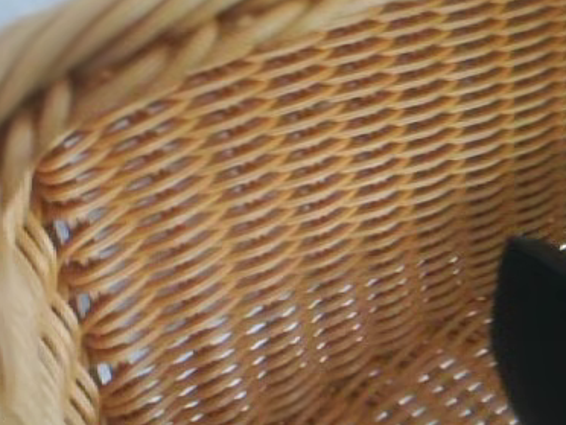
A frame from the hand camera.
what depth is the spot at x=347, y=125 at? About 22.5 cm
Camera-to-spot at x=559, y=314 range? About 10.9 cm
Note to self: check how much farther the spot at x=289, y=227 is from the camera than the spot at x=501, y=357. About 10.0 cm
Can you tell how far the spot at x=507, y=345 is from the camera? About 12.6 cm
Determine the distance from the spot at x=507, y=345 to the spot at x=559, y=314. About 1.8 cm
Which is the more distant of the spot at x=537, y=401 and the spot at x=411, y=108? The spot at x=411, y=108
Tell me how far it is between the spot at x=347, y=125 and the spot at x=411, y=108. About 2.1 cm
